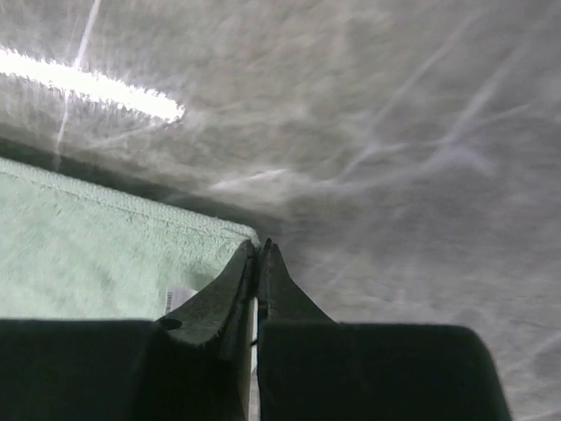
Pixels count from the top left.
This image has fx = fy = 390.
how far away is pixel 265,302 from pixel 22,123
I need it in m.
Around 0.116 m.
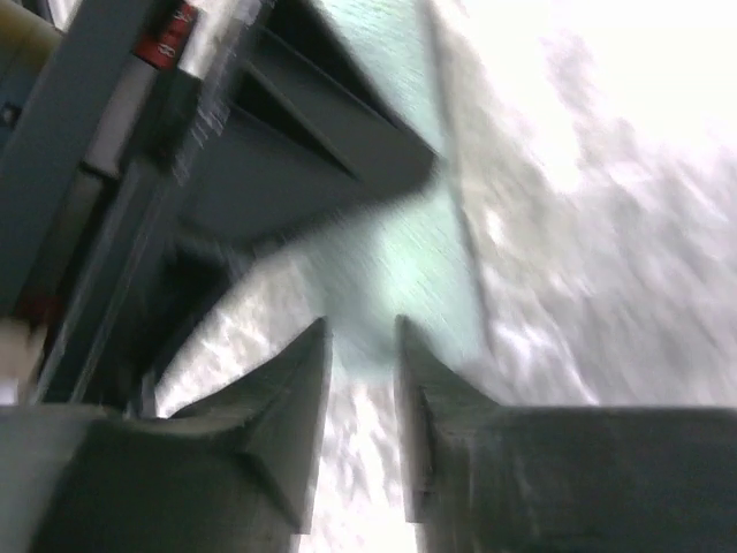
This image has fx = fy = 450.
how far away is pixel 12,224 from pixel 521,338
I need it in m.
Around 0.150 m.
